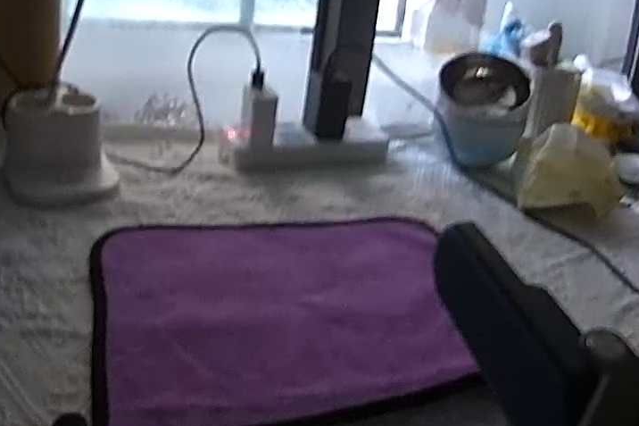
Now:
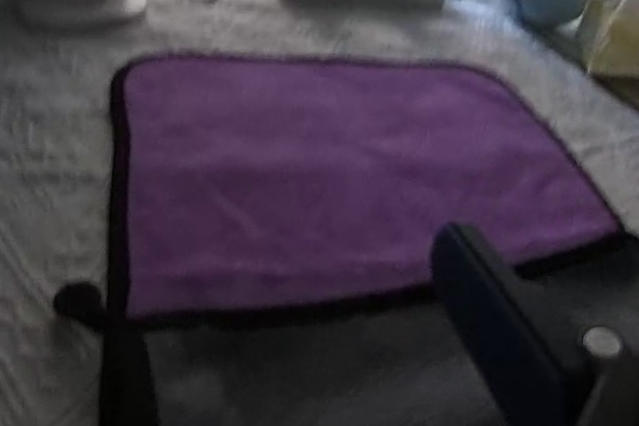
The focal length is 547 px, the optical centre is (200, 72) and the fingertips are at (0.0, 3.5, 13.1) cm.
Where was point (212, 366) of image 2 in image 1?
out of view
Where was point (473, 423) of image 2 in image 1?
out of view
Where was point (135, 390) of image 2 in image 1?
out of view
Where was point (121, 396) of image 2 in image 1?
out of view
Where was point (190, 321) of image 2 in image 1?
out of view
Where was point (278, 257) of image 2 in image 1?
[223, 394]
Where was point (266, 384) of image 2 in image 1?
out of view
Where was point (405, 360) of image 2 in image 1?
out of view
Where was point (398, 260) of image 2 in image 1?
[321, 392]
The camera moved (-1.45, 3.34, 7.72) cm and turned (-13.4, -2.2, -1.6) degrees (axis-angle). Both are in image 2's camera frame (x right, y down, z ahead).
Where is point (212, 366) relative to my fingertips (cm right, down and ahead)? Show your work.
In image 1: out of view, so can't triangulate
Estimated depth ≈ 17.7 cm
Right of the camera ≈ 0.4 cm
Down from the camera ≈ 10.6 cm
Offset = (right, down, depth) − fingertips = (0.4, 10.6, 17.7) − (0.0, 3.5, 13.1) = (0.4, 7.1, 4.6) cm
Between the fingers? no
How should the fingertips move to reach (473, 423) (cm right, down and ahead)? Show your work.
In image 1: out of view, so can't triangulate
Estimated depth ≈ 15.0 cm
Right of the camera ≈ 9.9 cm
Down from the camera ≈ 12.8 cm
Offset = (right, down, depth) − fingertips = (9.9, 12.8, 15.0) − (0.0, 3.5, 13.1) = (9.9, 9.3, 1.9) cm
Between the fingers? no
